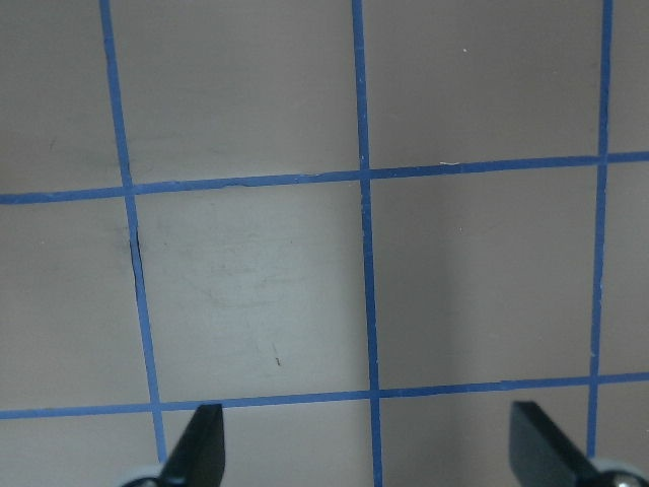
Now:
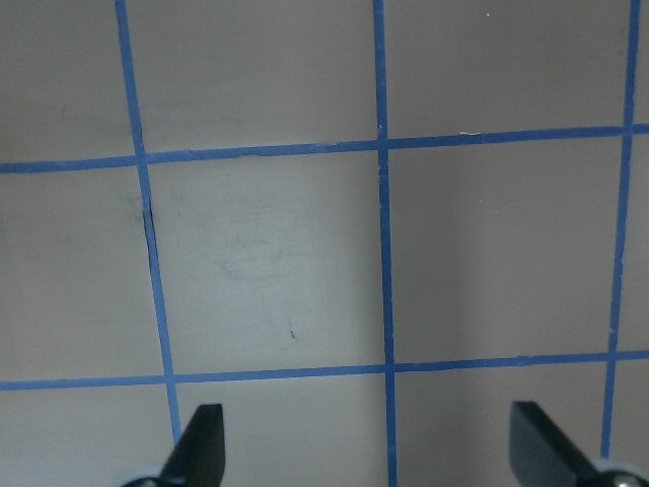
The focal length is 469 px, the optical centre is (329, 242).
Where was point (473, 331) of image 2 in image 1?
[456, 356]
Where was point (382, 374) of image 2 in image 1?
[367, 400]
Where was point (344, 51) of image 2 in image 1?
[326, 85]
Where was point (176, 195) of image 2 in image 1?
[163, 225]
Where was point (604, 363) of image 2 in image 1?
[587, 387]
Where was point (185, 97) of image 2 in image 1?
[171, 130]
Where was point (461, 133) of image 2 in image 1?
[441, 163]
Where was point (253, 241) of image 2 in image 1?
[238, 270]
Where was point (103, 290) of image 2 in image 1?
[90, 319]
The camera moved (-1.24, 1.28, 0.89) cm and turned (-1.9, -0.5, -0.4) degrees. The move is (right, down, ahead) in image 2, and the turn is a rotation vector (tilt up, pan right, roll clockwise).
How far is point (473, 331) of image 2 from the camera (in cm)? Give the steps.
Match in image 1: (456, 356)
Lens distortion: small
Corrected for the turn = (456, 356) rotated by (1.9, 0.5, 0.4) degrees = (459, 341)
Parallax in x = 459 − 473 = -14 px
Pixels from centre = 459 − 329 = 130 px
Depth = (focal length × move right − pixels from centre × move ahead) / parallax = (469 × (-1.24) − 130 × 0.89) / (-14) = (-581.56 − 115.7) / (-14) = -697.26 / (-14) = 49.8 cm
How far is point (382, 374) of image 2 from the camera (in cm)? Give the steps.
Match in image 1: (367, 400)
Lens distortion: small
Corrected for the turn = (367, 400) rotated by (1.9, 0.5, 0.4) degrees = (370, 383)
Parallax in x = 370 − 382 = -12 px
Pixels from centre = 370 − 329 = 41 px
Depth = (focal length × move right − pixels from centre × move ahead) / parallax = (469 × (-1.24) − 41 × 0.89) / (-12) = (-581.56 − 36.49) / (-12) = -618.05 / (-12) = 51.5 cm
